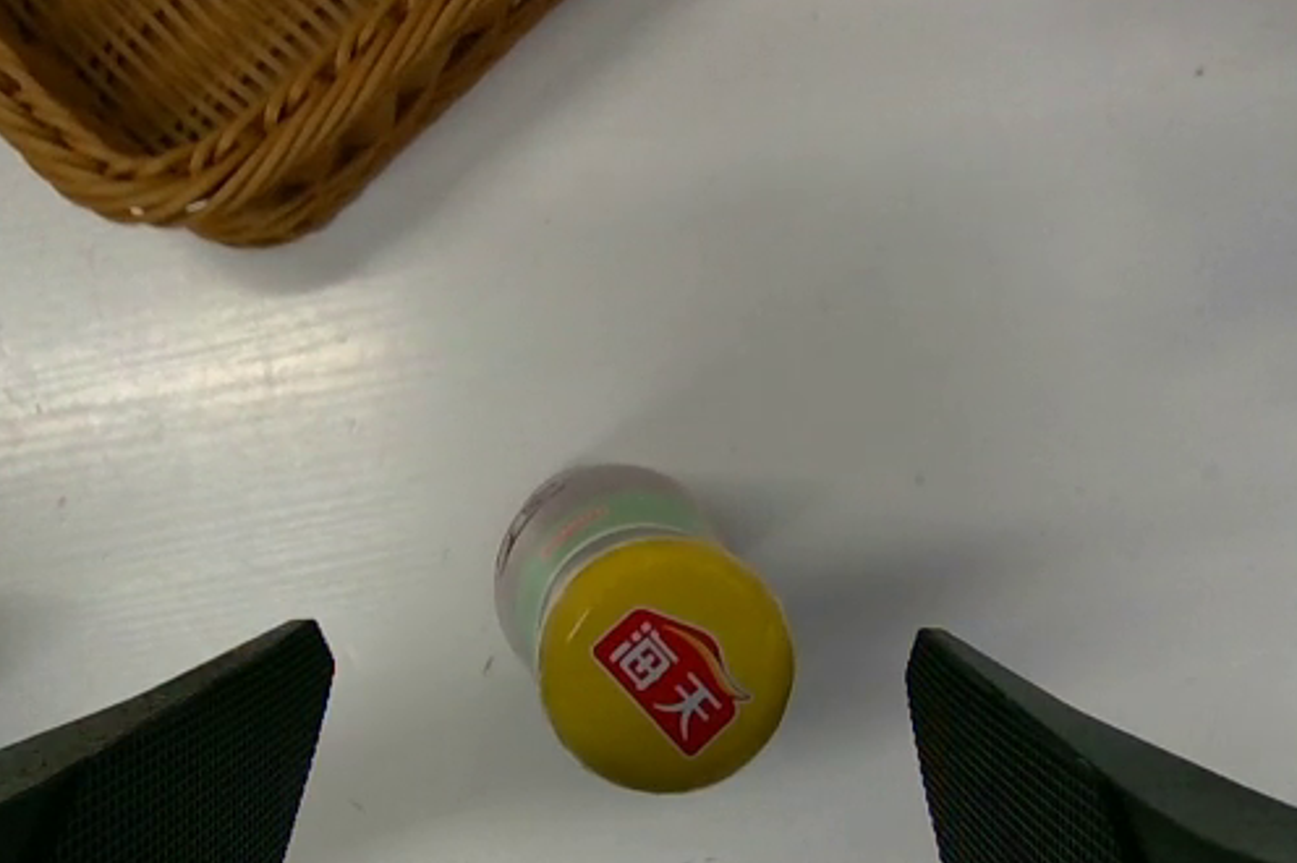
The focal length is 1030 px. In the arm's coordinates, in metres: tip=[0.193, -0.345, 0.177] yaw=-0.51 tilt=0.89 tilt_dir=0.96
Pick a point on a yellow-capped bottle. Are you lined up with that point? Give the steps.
Yellow-capped bottle: pixel (652, 639)
Spot straight below the gripper: (611, 643)
Offset right in the picture: about 0.004 m
Offset up in the picture: about 0.002 m
Picture right, in the arm's axes = (cos(yaw), sin(yaw)) = (cos(-0.51), sin(-0.51)) = (0.873, -0.488)
Picture up, in the arm's axes = (-sin(yaw), cos(yaw)) = (0.488, 0.873)
Move = offset right * picture right + offset up * picture up = 0.004 * (0.873, -0.488) + 0.002 * (0.488, 0.873) = (0.004, 0.000) m
New position = tip + move = (0.193, -0.345) + (0.004, 0.000) = (0.197, -0.345) m
Distance to move = sqrt(0.004^2 + 0.000^2) = 0.004 m
Lined up (within 0.02 m)? 0.004 < 0.02, so yes
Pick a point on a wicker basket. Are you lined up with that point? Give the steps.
Wicker basket: pixel (205, 58)
Spot straight below the gripper: (611, 643)
Offset right in the picture: about -0.107 m
Offset up in the picture: about 0.149 m
Picture right, in the arm's axes = (cos(yaw), sin(yaw)) = (cos(-0.51), sin(-0.51)) = (0.873, -0.488)
Picture up, in the arm's axes = (-sin(yaw), cos(yaw)) = (0.488, 0.873)
Move = offset right * picture right + offset up * picture up = -0.107 * (0.873, -0.488) + 0.149 * (0.488, 0.873) = (-0.021, 0.182) m
New position = tip + move = (0.193, -0.345) + (-0.021, 0.182) = (0.172, -0.163) m
Distance to move = sqrt((-0.021)^2 + 0.182^2) = 0.183 m
Lined up (within 0.02 m)? 0.183 >= 0.02, so no
